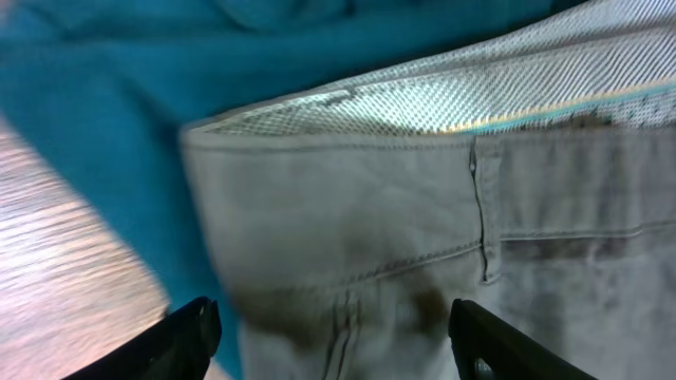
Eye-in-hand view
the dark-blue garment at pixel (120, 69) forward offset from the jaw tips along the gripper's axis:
3.5 cm
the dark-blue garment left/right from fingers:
Left by 6.4 cm
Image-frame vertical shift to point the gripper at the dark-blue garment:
Up
